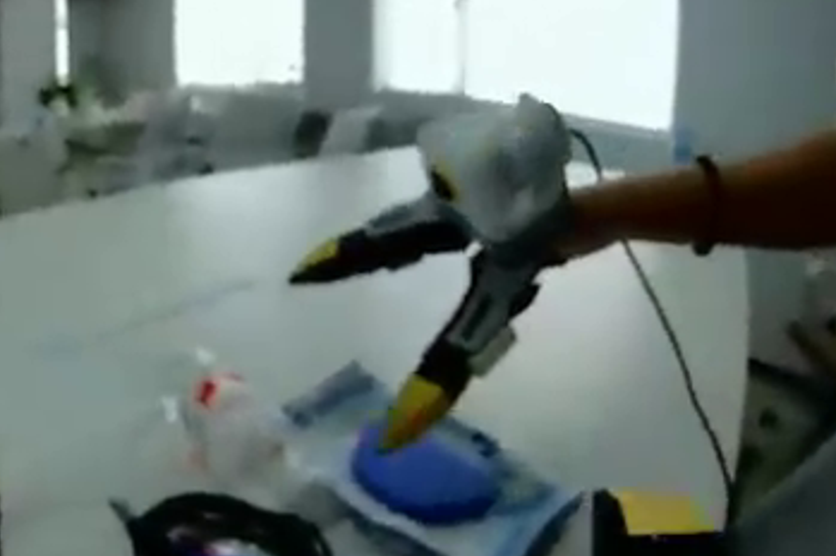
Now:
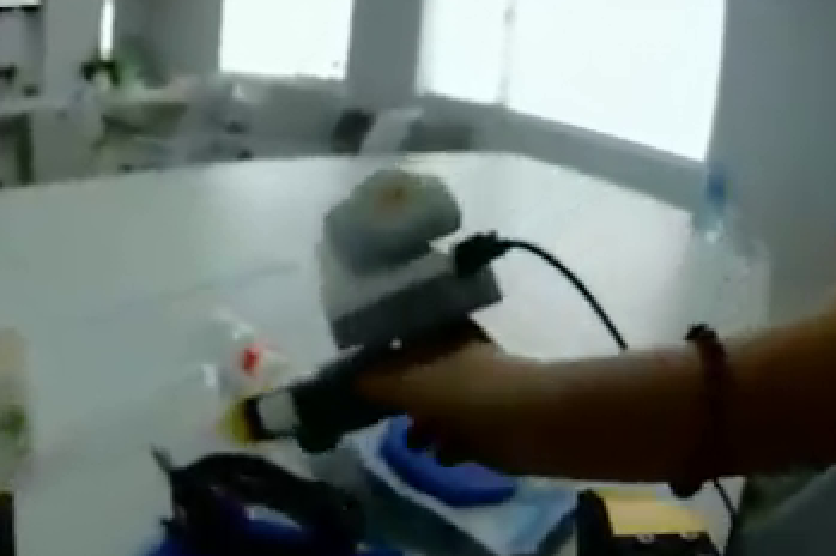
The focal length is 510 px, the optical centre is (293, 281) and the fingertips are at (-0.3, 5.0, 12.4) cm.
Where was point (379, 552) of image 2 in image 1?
out of view
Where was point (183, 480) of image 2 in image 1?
[142, 531]
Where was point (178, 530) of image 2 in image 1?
out of view
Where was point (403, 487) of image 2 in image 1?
[376, 512]
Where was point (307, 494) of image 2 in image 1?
[277, 527]
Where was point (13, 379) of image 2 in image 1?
out of view
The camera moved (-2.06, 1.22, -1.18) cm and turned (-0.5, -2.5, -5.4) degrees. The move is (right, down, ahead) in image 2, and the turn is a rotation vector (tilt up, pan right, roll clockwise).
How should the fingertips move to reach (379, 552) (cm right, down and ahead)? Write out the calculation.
Same point in image 1: out of view, so can't triangulate
Depth ≈ 24.4 cm
Right of the camera ≈ 4.6 cm
Down from the camera ≈ 14.6 cm
Offset = (right, down, depth) − fingertips = (4.6, 14.6, 24.4) − (-0.3, 5.0, 12.4) = (4.9, 9.6, 12.0) cm
Is that point where the fingertips would close? no
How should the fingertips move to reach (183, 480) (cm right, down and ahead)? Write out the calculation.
Same point in image 1: (142, 531)
Lens distortion: too large to triangulate
Depth ≈ 23.4 cm
Right of the camera ≈ -5.4 cm
Down from the camera ≈ 9.8 cm
Offset = (right, down, depth) − fingertips = (-5.4, 9.8, 23.4) − (-0.3, 5.0, 12.4) = (-5.1, 4.8, 11.0) cm
Is that point where the fingertips would close? no
